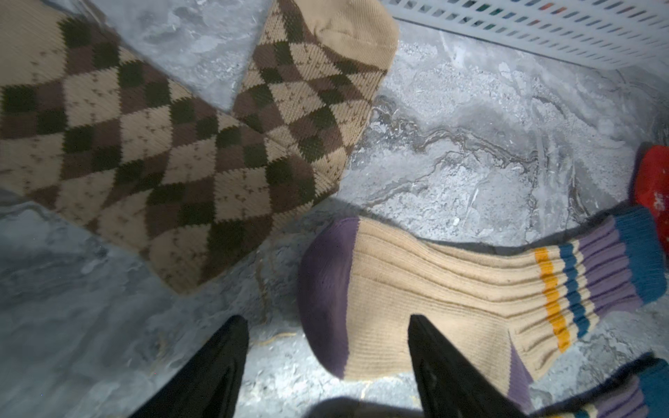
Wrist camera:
[request] If I crop the image to keep only what lies right of the gripper, will the argyle sock located at (119, 151) still be in the crop?
[reply] no
[request] Would pulling the argyle sock located at (119, 151) to the left bring it closer to the centre of the photo?
[reply] no
